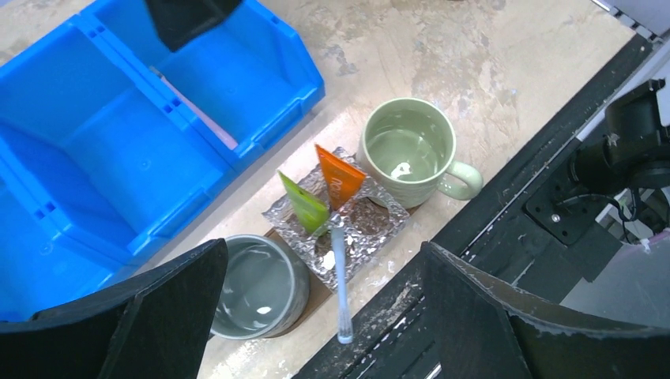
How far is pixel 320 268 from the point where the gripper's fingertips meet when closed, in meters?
0.16

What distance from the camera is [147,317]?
8.7cm

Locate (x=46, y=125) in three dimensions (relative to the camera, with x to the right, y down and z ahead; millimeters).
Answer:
(-370, -82, 426)

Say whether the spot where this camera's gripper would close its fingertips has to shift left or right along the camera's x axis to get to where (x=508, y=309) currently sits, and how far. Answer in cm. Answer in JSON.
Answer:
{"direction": "right", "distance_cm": 4.5}

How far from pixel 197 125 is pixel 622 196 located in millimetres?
501

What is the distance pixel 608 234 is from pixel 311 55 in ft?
1.47

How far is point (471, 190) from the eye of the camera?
0.34 metres

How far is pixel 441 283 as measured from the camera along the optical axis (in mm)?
116

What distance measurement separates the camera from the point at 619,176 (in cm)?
35.5

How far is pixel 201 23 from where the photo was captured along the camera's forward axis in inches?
6.91

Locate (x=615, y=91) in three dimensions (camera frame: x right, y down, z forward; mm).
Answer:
(385, -138, 470)

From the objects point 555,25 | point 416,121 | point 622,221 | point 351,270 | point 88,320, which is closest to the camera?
point 88,320

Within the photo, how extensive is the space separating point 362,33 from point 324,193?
0.30 m

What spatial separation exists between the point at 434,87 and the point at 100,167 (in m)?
0.47

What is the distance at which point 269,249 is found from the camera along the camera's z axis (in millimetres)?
365

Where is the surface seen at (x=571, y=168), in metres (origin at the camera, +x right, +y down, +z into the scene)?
(0.289, -0.028, 0.421)

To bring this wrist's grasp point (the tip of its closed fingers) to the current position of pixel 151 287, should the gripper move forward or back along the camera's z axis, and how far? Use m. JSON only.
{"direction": "back", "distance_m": 0.058}

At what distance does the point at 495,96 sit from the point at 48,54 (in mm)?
547

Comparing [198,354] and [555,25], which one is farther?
[555,25]

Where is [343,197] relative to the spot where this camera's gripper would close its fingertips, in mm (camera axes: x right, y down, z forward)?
(11, -18, 166)

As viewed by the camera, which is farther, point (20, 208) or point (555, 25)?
point (555, 25)

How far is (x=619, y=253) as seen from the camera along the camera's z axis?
1.311 ft

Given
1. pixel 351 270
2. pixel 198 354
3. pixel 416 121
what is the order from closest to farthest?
pixel 198 354
pixel 351 270
pixel 416 121

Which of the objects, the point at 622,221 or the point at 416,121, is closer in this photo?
the point at 416,121

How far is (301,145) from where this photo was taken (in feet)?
1.49

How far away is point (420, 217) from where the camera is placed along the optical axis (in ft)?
1.39

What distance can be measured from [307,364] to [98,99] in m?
0.43
